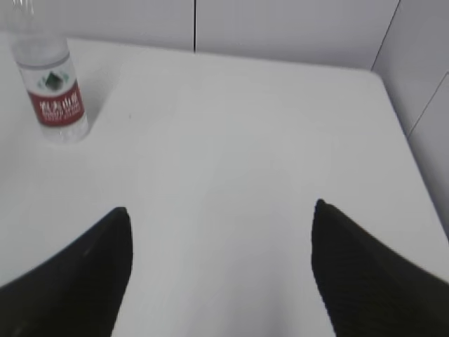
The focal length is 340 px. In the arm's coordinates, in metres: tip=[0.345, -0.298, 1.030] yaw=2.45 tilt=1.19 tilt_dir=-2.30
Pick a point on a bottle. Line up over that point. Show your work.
Bottle: at (41, 54)
Spot straight below the gripper: below the picture
Error right in the picture ≈ -0.189 m
Error up in the picture ≈ 0.296 m
Picture right, in the arm's axes = (cos(yaw), sin(yaw)) = (cos(2.45), sin(2.45)) = (-0.770, 0.638)
Picture up, in the arm's axes = (-sin(yaw), cos(yaw)) = (-0.638, -0.770)
Move = error right * picture right + error up * picture up = -0.189 * (-0.770, 0.638) + 0.296 * (-0.638, -0.770) = (-0.043, -0.349) m
New position = tip + move = (0.345, -0.298) + (-0.043, -0.349) = (0.302, -0.647) m
Length of the move = sqrt((-0.043)^2 + (-0.349)^2) = 0.352 m
Lined up before the move (within 0.02 m)? 0.352 >= 0.02, so no
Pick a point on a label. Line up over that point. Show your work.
Label: at (50, 84)
Spot straight below the gripper: below the picture
Error right in the picture ≈ -0.186 m
Error up in the picture ≈ 0.290 m
Picture right, in the arm's axes = (cos(yaw), sin(yaw)) = (cos(2.45), sin(2.45)) = (-0.770, 0.638)
Picture up, in the arm's axes = (-sin(yaw), cos(yaw)) = (-0.638, -0.770)
Move = error right * picture right + error up * picture up = -0.186 * (-0.770, 0.638) + 0.290 * (-0.638, -0.770) = (-0.042, -0.342) m
New position = tip + move = (0.345, -0.298) + (-0.042, -0.342) = (0.303, -0.640) m
Length of the move = sqrt((-0.042)^2 + (-0.342)^2) = 0.345 m
Lined up before the move (within 0.02 m)? 0.345 >= 0.02, so no
